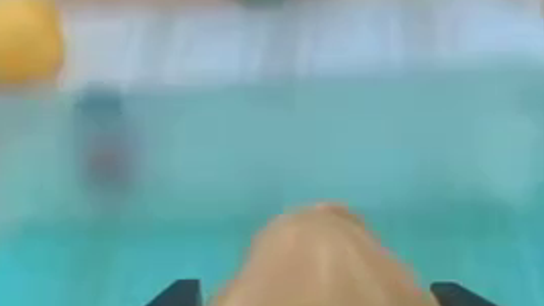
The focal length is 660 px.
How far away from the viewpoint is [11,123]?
272mm

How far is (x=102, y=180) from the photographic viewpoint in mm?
294

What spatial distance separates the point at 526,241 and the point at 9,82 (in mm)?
269

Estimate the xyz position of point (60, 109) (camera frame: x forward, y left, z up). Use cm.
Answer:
(26.8, 8.6, 1.7)

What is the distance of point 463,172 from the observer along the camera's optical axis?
0.281 meters

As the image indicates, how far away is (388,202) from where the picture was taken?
290 millimetres

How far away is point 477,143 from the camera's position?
269 millimetres

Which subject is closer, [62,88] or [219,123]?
[219,123]

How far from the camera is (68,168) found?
0.952 ft

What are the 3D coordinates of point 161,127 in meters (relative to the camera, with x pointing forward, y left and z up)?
(0.272, 0.045, 0.010)

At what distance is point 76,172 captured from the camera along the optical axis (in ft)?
0.958

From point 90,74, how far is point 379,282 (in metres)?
0.321

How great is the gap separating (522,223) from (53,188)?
8.02 inches

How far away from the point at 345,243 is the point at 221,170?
0.661 feet

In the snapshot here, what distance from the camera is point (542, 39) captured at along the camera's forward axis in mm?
357

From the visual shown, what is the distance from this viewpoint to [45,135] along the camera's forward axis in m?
0.277

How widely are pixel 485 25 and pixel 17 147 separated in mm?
250

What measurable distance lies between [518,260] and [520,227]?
0.59 inches

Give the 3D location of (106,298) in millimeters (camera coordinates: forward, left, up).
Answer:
(271, 70, -61)
